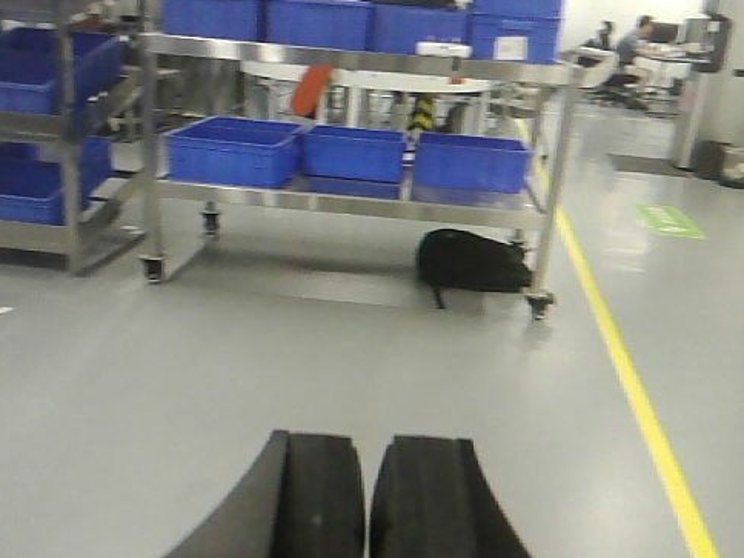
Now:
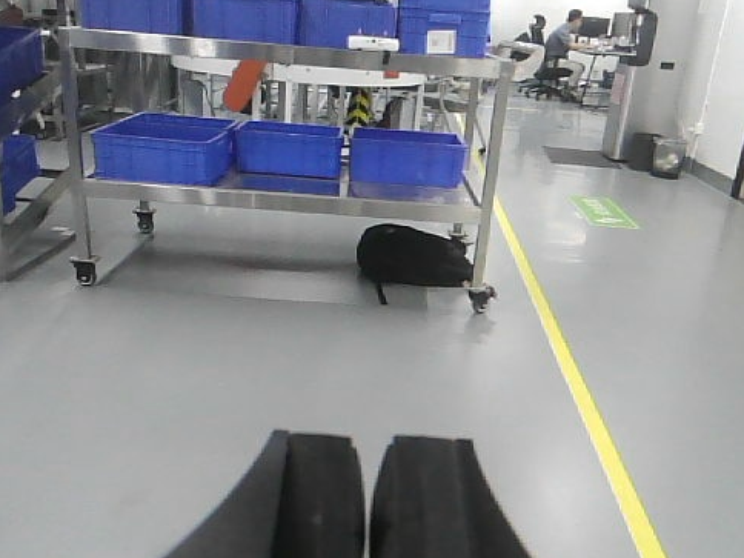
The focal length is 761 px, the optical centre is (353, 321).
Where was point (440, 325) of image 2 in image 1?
[497, 330]
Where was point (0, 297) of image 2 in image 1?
[75, 291]
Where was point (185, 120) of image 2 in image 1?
[254, 124]
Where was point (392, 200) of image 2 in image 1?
[453, 205]
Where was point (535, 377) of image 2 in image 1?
[593, 384]
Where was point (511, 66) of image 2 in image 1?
[580, 73]
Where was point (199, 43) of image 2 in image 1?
[268, 49]
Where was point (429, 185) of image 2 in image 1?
[490, 190]
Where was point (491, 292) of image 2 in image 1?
[550, 299]
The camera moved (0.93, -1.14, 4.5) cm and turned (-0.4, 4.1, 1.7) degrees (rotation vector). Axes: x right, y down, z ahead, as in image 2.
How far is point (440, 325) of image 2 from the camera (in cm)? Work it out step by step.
In image 1: (497, 330)
Lens distortion: small
Without the rotation = (497, 330) rotated by (0.4, -4.1, -1.7) degrees = (441, 321)
Shift in y = 321 - 325 = -4 px, too small to triangulate
Depth ≈ 256.9 cm
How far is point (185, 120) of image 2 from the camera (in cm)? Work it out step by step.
In image 1: (254, 124)
Lens distortion: small
Without the rotation = (254, 124) rotated by (0.4, -4.1, -1.7) degrees = (192, 120)
Shift in x = 192 - 185 = 7 px, too small to triangulate
Depth ≈ 304.8 cm
